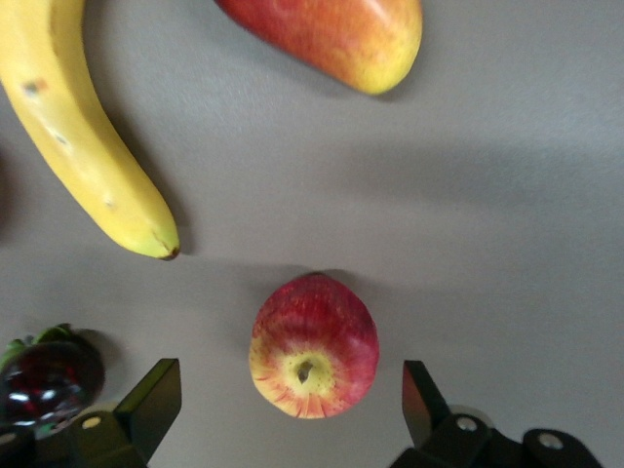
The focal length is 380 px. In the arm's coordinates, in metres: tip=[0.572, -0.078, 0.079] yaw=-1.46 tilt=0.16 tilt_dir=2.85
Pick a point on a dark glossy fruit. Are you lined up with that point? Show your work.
Dark glossy fruit: at (44, 381)
Going straight down, the gripper lands at: (296, 355)
Offset right in the image ≈ -0.157 m
Offset up in the image ≈ -0.035 m
Image right, in the arm's axes = (cos(yaw), sin(yaw)) = (cos(-1.46), sin(-1.46)) = (0.111, -0.994)
Image up, in the arm's axes = (-sin(yaw), cos(yaw)) = (0.994, 0.111)
Move = offset right × image right + offset up × image up = -0.157 × (0.111, -0.994) + (-0.035) × (0.994, 0.111) = (-0.052, 0.152) m
New position = tip + move = (0.572, -0.078) + (-0.052, 0.152) = (0.520, 0.074) m
Distance to move = √((-0.052)² + 0.152²) = 0.161 m
Lined up (within 0.02 m)? 0.161 ≥ 0.02, so no
